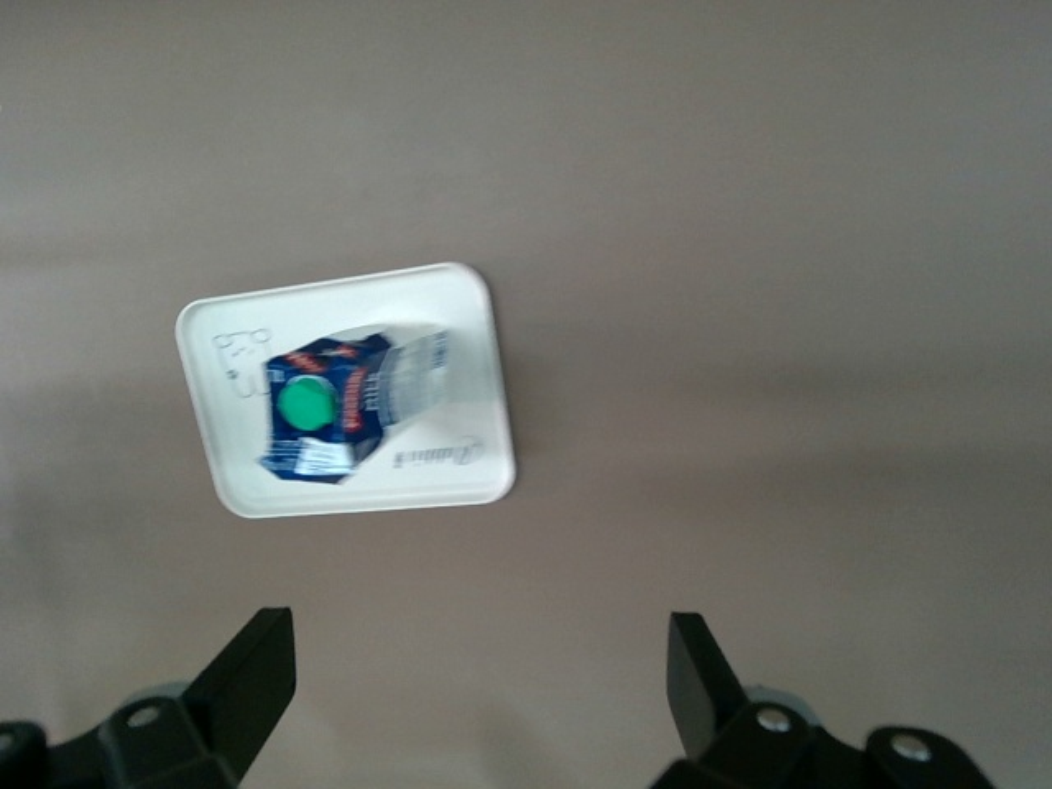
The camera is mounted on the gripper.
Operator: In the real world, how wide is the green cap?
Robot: My estimate is 3.5 centimeters.
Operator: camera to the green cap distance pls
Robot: Its depth is about 39.7 centimeters.
